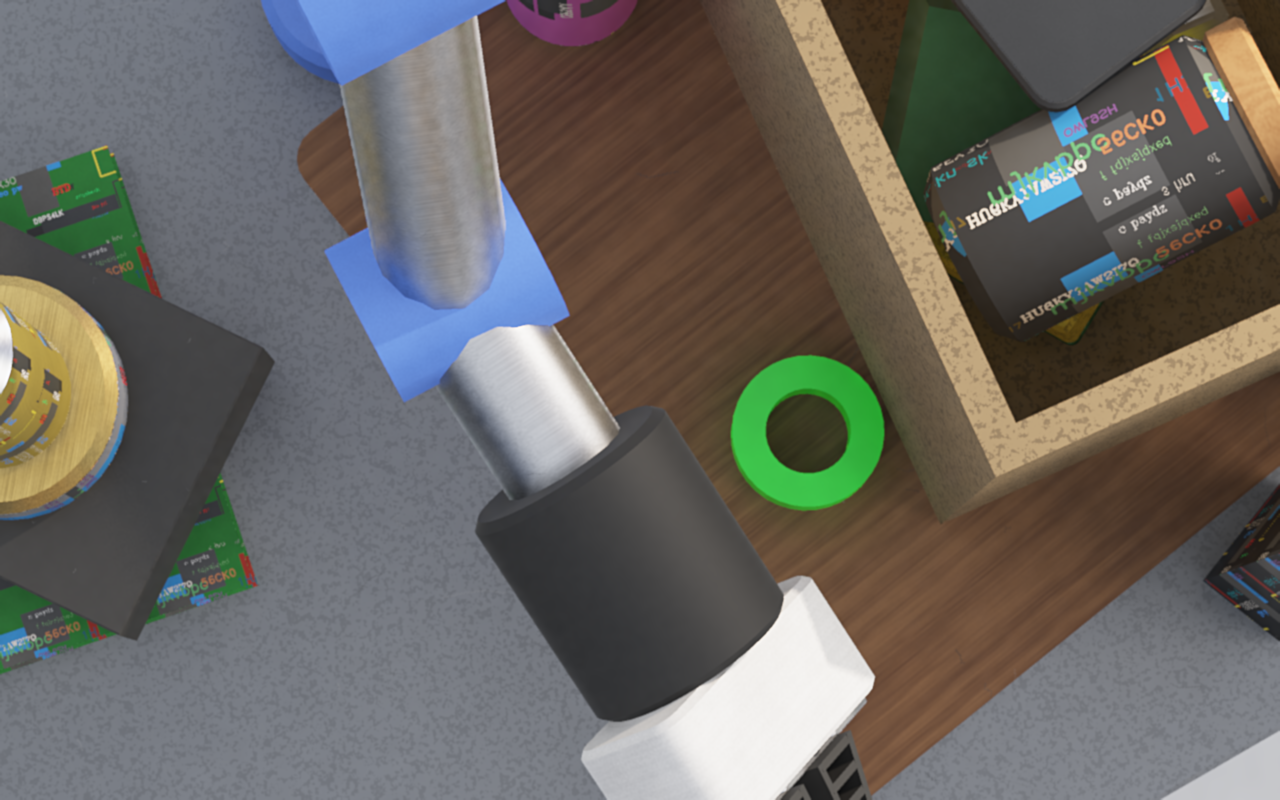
the jar at (x=1113, y=182) z distance from camera = 4.1 ft
pixel (x=779, y=574) z distance from camera = 4.7 ft
pixel (x=151, y=306) z distance from camera = 4.5 ft
pixel (x=437, y=33) z distance from camera = 3.4 ft
pixel (x=390, y=115) z distance from camera = 3.6 ft
pixel (x=919, y=98) z distance from camera = 4.3 ft
pixel (x=1062, y=497) camera depth = 4.7 ft
